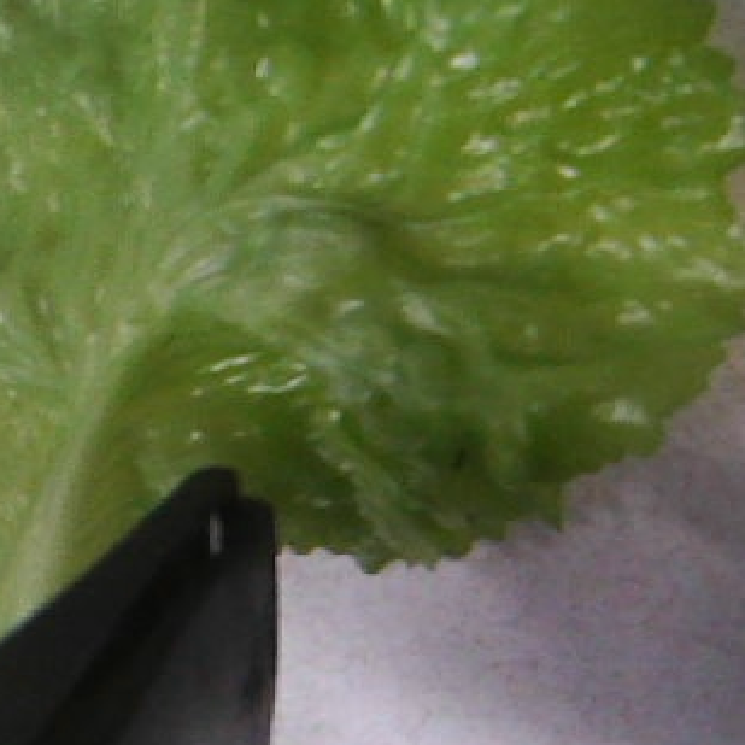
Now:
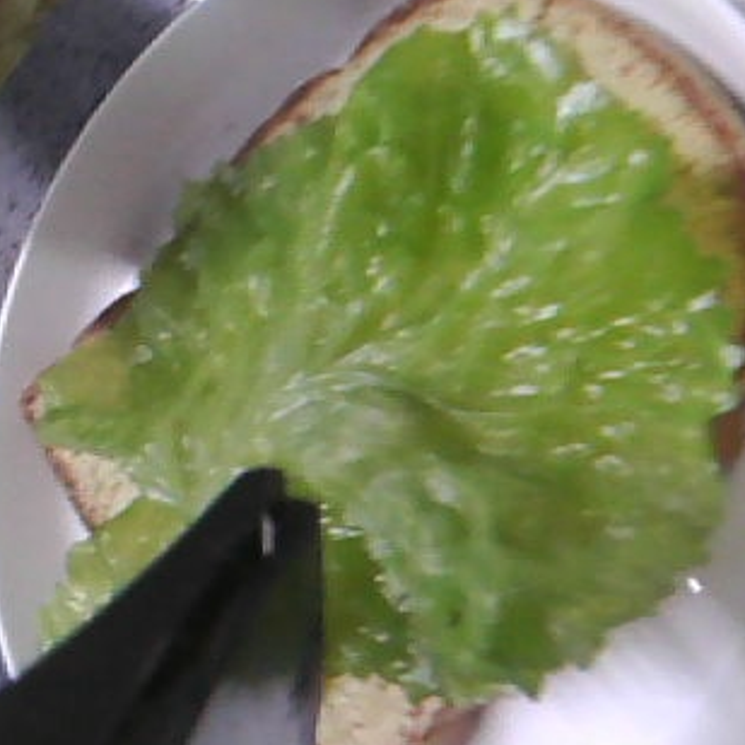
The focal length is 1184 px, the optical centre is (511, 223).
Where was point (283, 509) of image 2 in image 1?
on the gripper
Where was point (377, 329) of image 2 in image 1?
moved
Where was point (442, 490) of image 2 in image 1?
moved
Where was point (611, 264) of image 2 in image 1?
moved
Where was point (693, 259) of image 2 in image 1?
moved
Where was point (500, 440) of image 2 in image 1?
moved
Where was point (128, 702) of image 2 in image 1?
on the gripper
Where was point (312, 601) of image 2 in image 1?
on the gripper
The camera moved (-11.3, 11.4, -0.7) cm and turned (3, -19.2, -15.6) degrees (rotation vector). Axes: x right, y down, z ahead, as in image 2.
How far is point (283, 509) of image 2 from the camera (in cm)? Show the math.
Same point in image 1: it moves with the camera, so can't triangulate
Estimated depth ≈ 10.2 cm
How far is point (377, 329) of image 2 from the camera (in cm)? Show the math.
Same point in image 1: it moved, so can't triangulate
Estimated depth ≈ 18.7 cm
